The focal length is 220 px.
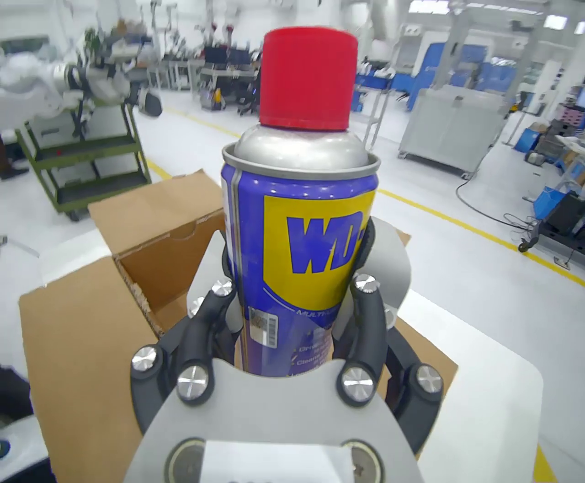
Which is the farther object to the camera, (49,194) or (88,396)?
(49,194)

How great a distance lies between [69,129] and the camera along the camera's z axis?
138.1 centimetres

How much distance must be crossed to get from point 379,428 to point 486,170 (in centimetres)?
416.8

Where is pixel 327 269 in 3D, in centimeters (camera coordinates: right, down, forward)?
(1.6, 1.2, 8.1)

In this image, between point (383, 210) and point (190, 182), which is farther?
point (383, 210)

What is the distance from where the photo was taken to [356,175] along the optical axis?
70 millimetres

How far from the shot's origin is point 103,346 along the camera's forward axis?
22.3cm

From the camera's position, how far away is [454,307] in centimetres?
121.6

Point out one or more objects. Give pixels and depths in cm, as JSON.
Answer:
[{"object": "box", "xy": [92, 293], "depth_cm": 26.8}, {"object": "can", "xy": [301, 219], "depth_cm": 7.1}]

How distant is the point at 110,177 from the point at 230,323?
6.773 ft

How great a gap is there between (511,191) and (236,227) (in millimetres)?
3728

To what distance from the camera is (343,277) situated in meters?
0.089

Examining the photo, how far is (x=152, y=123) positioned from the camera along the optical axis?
10.869 feet

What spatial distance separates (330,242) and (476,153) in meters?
3.388

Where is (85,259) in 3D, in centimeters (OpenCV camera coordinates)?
(-47.0, 5.5, 50.8)

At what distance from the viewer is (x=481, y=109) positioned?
7.235ft

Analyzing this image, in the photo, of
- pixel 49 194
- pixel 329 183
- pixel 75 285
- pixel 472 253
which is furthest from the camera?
pixel 472 253

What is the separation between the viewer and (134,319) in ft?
0.817
